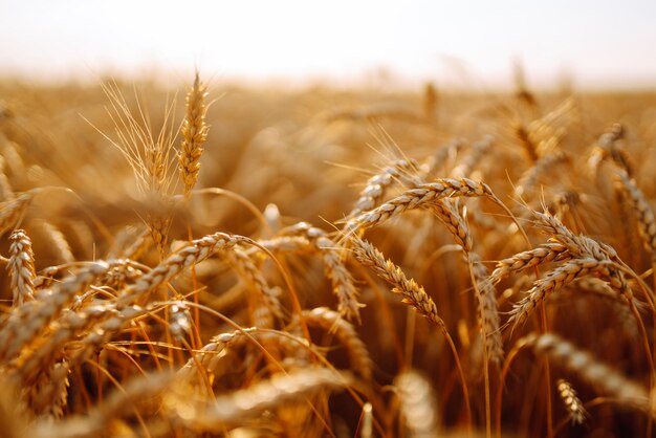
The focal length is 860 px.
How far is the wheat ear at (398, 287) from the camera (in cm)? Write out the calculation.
Edge pixels: (351, 242), (444, 323)
True span ≈ 7.9 cm
Apparent span = √((444 - 351)² + (323 - 242)²) = 123 px
Depth = focal length · true span / apparent span = 860 · 7.9 / 123 = 55.2 cm
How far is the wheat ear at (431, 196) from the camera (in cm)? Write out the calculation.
Edge pixels: (343, 227), (502, 202)
True span ≈ 10.2 cm
Apparent span = √((502 - 343)² + (227 - 202)²) = 161 px
Depth = focal length · true span / apparent span = 860 · 10.2 / 161 = 54.5 cm
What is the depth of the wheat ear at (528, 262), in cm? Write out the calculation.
Edge pixels: (489, 278), (567, 248)
True span ≈ 5.3 cm
Apparent span = √((567 - 489)² + (278 - 248)²) = 84 px
Depth = focal length · true span / apparent span = 860 · 5.3 / 84 = 54.3 cm
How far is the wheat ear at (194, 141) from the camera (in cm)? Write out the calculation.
Edge pixels: (201, 81), (185, 195)
True span ≈ 7.9 cm
Apparent span = √((201 - 185)² + (195 - 81)²) = 115 px
Depth = focal length · true span / apparent span = 860 · 7.9 / 115 = 59.1 cm
